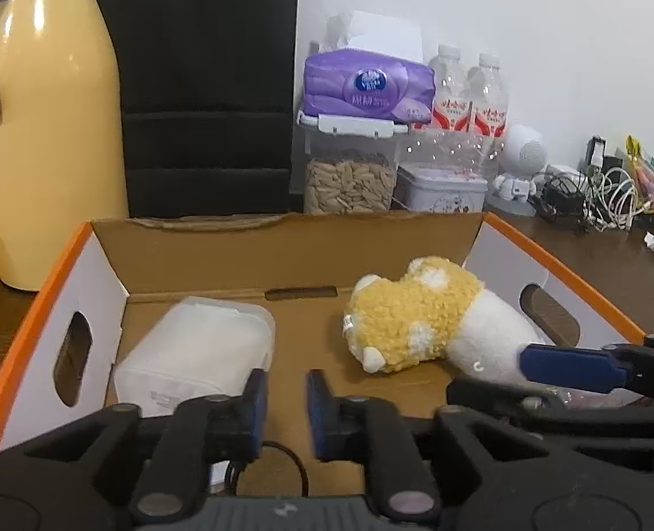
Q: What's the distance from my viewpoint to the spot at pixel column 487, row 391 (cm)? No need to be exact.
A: Approx. 15 centimetres.
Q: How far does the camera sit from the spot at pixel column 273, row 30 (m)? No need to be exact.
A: Approx. 0.39 metres.
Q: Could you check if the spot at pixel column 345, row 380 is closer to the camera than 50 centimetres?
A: Yes.
